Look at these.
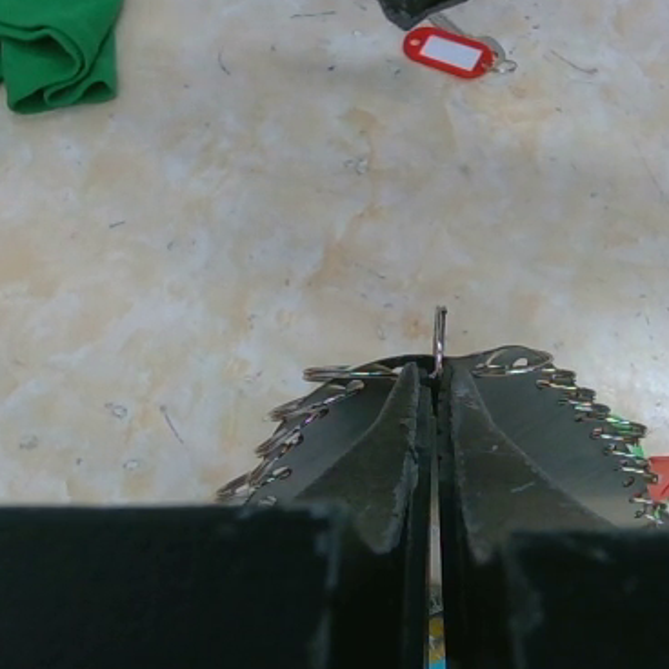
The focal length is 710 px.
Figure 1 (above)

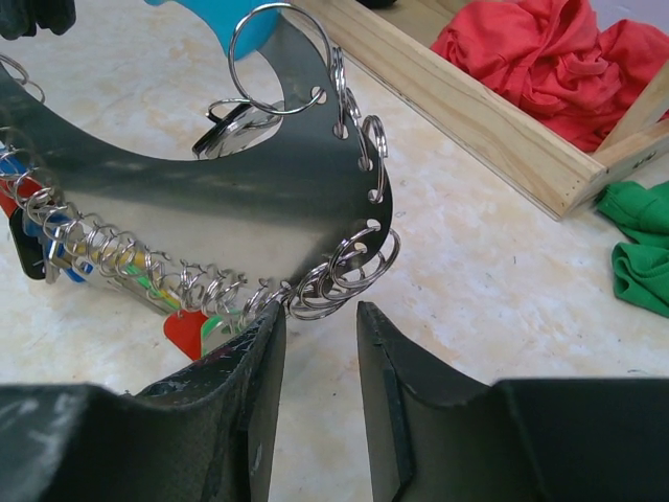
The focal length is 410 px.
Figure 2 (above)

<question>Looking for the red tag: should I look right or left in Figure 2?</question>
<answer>left</answer>
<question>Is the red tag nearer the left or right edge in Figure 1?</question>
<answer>right</answer>
